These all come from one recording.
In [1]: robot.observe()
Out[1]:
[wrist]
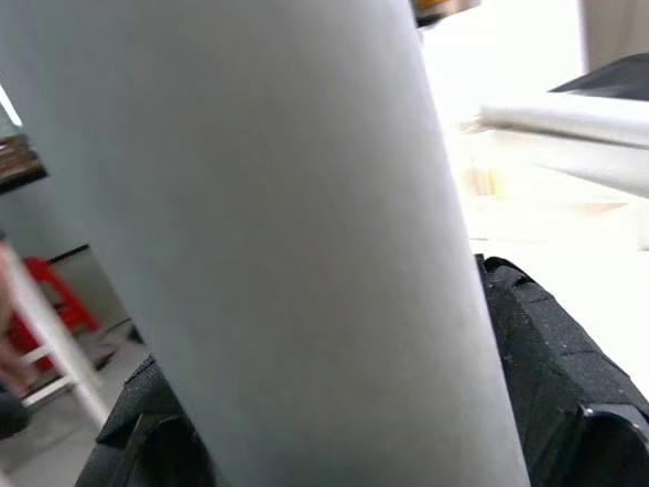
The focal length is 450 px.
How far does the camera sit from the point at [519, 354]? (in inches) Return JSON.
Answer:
{"value_in": 2.7}
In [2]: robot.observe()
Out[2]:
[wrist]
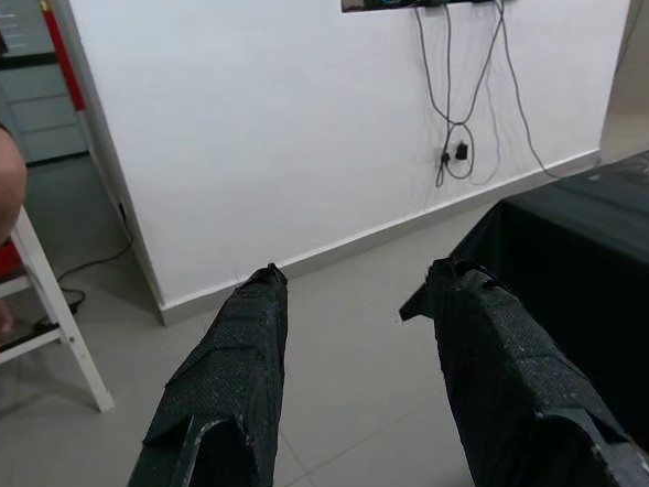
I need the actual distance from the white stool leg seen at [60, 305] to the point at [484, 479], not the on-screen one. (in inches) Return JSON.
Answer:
{"value_in": 41.9}
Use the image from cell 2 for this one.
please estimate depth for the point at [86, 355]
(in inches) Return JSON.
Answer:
{"value_in": 40.3}
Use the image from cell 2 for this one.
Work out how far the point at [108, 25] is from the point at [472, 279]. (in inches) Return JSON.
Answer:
{"value_in": 44.6}
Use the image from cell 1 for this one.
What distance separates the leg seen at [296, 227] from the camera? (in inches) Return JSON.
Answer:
{"value_in": 2.0}
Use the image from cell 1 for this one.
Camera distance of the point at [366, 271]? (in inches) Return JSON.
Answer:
{"value_in": 2.1}
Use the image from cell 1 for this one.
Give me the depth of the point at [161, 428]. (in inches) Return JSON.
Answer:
{"value_in": 2.5}
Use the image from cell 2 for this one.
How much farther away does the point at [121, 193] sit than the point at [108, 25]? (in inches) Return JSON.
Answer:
{"value_in": 9.4}
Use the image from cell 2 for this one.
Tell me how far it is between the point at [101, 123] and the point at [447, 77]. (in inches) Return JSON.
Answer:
{"value_in": 43.2}
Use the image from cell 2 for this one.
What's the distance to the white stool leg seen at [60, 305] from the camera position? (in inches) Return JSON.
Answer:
{"value_in": 37.4}
